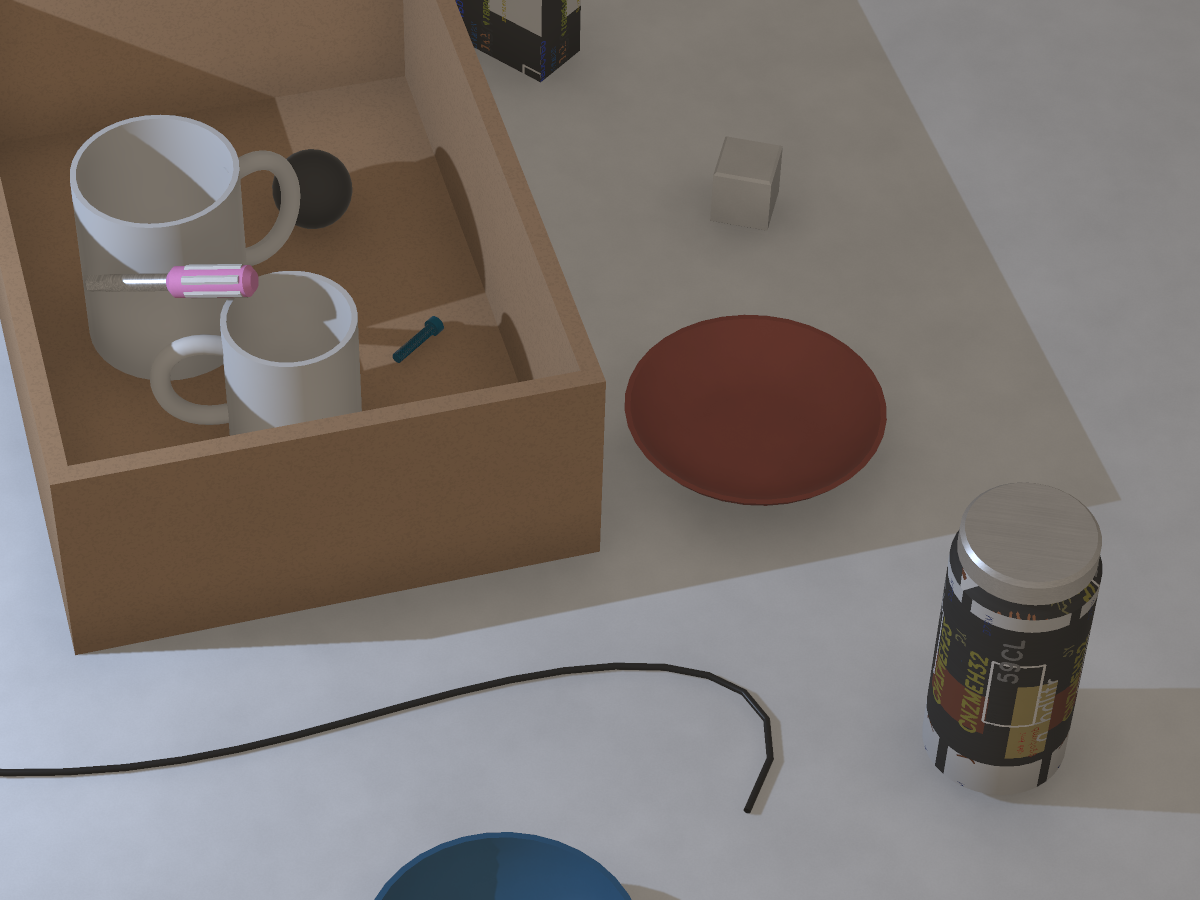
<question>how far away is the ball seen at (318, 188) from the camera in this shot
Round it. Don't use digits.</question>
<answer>one hundred seventy-one centimetres</answer>
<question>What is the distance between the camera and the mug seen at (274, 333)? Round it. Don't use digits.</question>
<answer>one hundred sixty-two centimetres</answer>
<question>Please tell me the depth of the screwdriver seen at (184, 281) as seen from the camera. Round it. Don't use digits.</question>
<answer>one hundred fifty-eight centimetres</answer>
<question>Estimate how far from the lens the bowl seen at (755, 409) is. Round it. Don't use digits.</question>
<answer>one hundred sixty-five centimetres</answer>
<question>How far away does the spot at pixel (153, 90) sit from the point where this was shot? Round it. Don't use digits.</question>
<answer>one hundred seventy-nine centimetres</answer>
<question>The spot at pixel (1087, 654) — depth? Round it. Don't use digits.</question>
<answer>one hundred fifty-five centimetres</answer>
